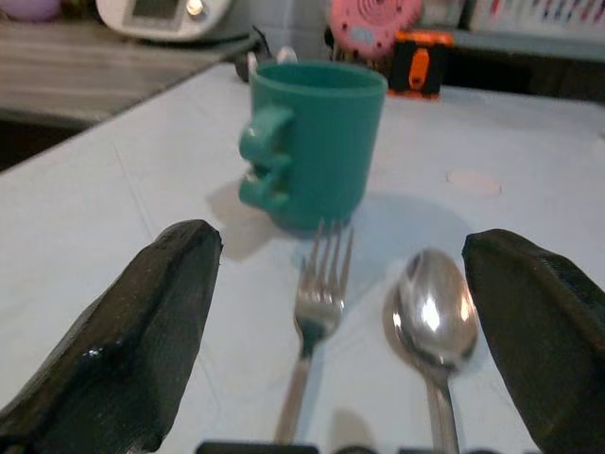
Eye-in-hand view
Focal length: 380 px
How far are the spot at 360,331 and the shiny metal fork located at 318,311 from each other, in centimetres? 2.2 centimetres
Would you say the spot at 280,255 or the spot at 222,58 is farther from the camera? the spot at 222,58
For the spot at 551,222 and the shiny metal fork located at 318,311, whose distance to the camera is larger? the spot at 551,222
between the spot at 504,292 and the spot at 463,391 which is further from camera the spot at 463,391
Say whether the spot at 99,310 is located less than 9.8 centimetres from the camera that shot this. yes
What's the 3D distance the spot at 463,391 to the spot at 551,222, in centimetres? 17.8 centimetres
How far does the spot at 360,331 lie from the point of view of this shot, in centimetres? 18.0 centimetres
